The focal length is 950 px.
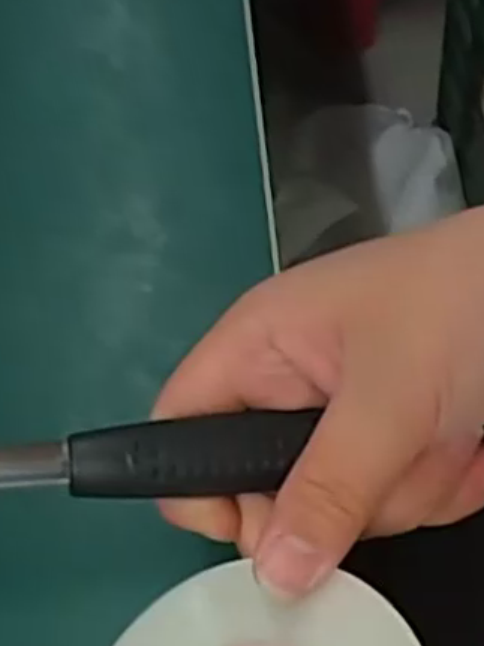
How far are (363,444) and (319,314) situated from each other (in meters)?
0.04

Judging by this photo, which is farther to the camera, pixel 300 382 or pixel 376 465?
pixel 300 382

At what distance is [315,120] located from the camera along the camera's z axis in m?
1.12

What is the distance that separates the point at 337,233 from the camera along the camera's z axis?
95.3 cm

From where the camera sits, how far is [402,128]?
1128mm

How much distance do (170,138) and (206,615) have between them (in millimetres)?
212

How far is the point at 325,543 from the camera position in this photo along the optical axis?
0.23 m

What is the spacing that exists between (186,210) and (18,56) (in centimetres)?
12.1

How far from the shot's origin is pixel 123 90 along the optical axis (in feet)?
1.33

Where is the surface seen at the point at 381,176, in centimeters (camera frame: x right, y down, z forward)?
(16.3, -17.1, 108.7)

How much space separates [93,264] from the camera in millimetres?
362

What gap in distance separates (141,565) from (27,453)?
6.8 centimetres

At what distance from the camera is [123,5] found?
0.43 m

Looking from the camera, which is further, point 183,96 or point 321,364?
point 183,96

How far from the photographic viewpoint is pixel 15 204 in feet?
1.28

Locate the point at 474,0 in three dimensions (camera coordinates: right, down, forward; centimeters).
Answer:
(26.4, -36.6, 104.9)

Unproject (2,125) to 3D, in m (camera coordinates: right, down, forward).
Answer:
(-0.100, -0.083, 0.412)

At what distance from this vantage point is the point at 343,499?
0.754 feet

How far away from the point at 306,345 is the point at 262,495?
0.04 m

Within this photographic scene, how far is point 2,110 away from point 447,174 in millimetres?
765

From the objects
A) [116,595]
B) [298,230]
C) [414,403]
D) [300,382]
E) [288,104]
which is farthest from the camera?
[288,104]

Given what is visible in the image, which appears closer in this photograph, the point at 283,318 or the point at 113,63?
the point at 283,318

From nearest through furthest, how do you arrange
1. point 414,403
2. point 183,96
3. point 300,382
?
point 414,403 < point 300,382 < point 183,96
